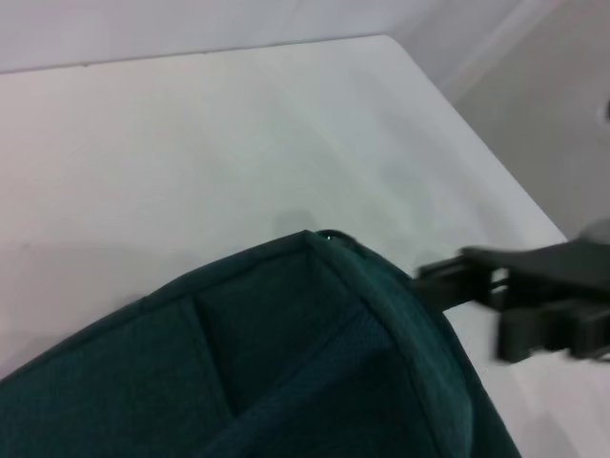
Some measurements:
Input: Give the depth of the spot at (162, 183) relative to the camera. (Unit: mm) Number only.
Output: 440
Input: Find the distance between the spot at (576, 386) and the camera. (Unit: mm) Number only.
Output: 614
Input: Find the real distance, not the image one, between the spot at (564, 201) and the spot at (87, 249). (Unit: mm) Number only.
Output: 1359
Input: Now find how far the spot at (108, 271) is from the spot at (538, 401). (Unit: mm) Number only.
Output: 422
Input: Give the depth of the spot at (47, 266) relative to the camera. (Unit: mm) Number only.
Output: 351
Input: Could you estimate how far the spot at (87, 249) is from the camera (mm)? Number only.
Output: 373
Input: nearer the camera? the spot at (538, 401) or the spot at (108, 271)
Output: spot at (108, 271)
